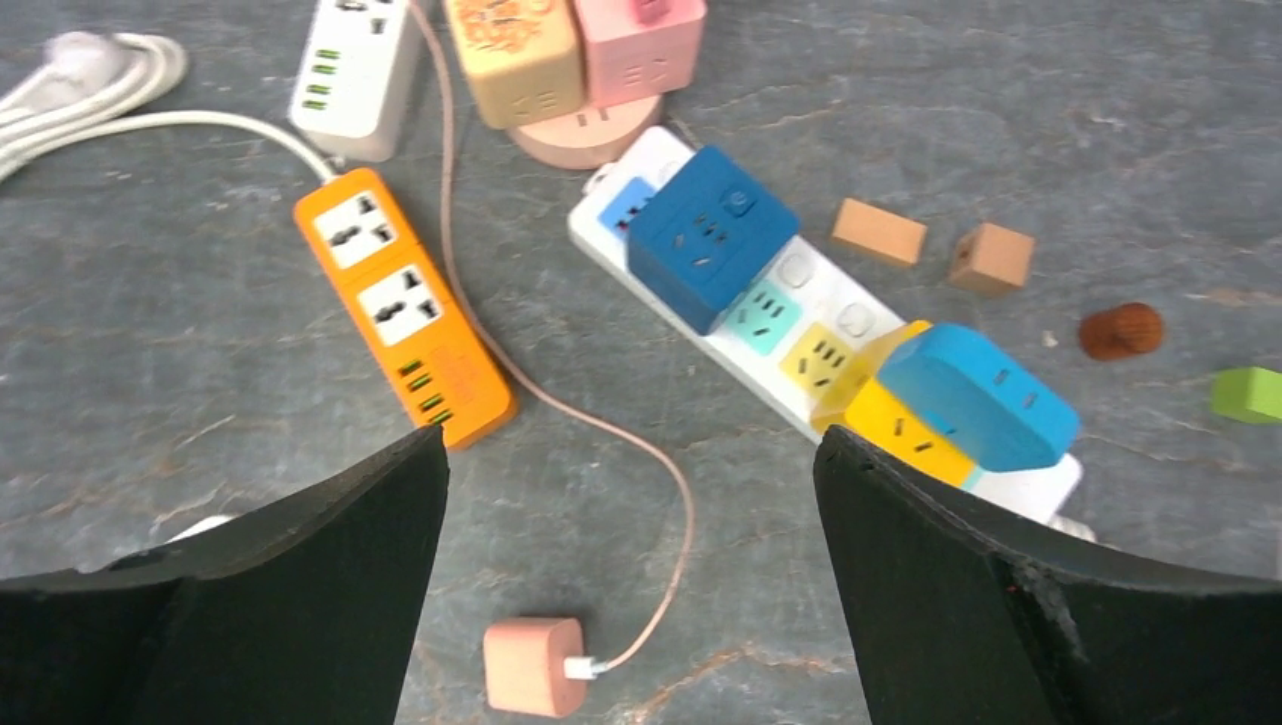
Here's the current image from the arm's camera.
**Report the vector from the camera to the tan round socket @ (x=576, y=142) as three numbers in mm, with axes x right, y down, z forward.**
(-34, -123, 362)

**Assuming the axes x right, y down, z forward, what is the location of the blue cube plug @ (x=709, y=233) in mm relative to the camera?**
(32, -59, 293)

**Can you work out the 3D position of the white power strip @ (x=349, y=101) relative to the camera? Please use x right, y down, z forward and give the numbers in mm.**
(-160, -146, 360)

